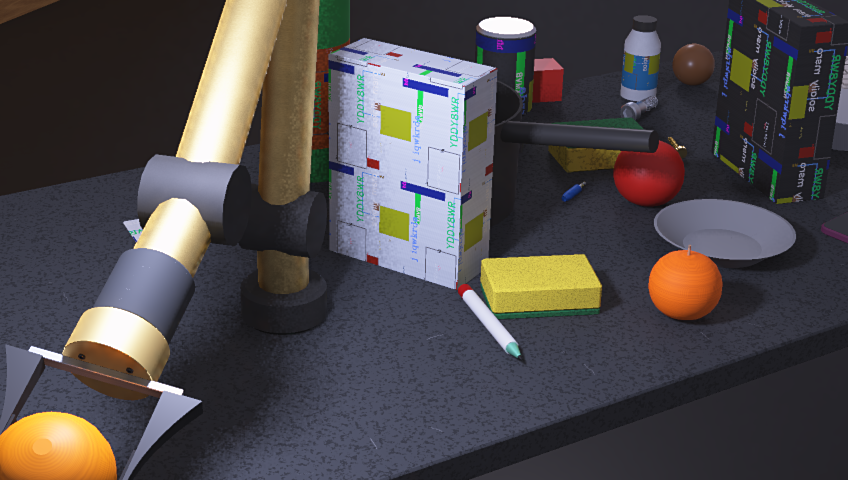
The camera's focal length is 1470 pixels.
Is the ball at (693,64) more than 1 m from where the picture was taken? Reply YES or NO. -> YES.
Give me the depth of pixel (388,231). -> Roughly 1.43 m.
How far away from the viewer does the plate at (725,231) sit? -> Roughly 1.53 m.
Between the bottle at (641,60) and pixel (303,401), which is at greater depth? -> The bottle at (641,60).
